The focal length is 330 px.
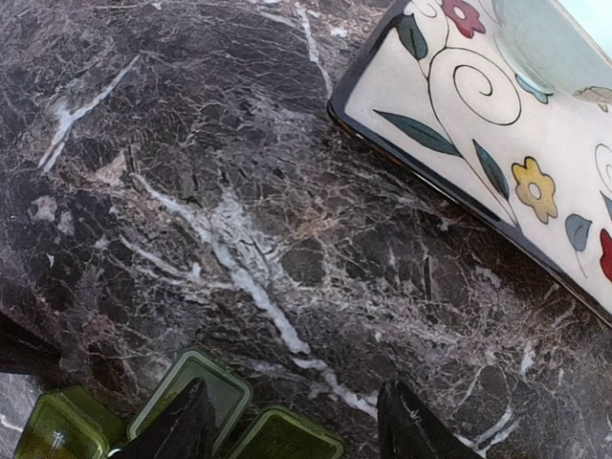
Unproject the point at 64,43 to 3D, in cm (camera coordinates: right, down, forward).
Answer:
(-12.8, -10.3, 12.9)

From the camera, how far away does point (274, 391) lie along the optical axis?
10.5 centimetres

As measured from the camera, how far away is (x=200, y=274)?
0.367ft

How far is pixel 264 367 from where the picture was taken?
0.351 feet

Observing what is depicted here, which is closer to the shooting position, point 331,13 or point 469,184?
point 469,184

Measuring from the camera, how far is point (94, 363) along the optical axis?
9.9 cm

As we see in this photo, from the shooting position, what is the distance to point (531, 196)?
12.4 centimetres

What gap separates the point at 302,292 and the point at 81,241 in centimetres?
8.8

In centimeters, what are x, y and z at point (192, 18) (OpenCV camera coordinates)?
(-5.3, -10.9, 13.8)

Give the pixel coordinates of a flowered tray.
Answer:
(458, 124)

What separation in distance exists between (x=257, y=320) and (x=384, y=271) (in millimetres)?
50

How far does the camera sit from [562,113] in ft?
0.473

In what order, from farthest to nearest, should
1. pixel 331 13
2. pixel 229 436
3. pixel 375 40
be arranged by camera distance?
1. pixel 331 13
2. pixel 375 40
3. pixel 229 436

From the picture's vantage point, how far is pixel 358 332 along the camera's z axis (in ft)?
0.372

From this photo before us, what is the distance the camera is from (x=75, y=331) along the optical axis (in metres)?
0.101

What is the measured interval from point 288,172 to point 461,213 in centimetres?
7.6

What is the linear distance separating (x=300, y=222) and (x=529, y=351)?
12.2cm

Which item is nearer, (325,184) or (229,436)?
(229,436)
